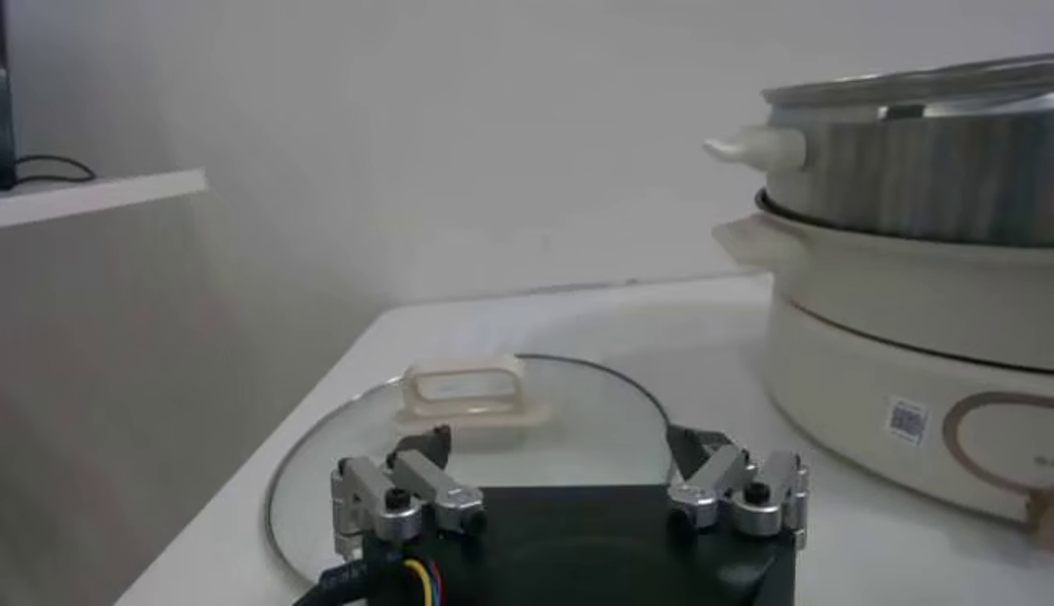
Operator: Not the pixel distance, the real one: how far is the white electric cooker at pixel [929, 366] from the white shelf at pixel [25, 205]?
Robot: 53.6 centimeters or so.
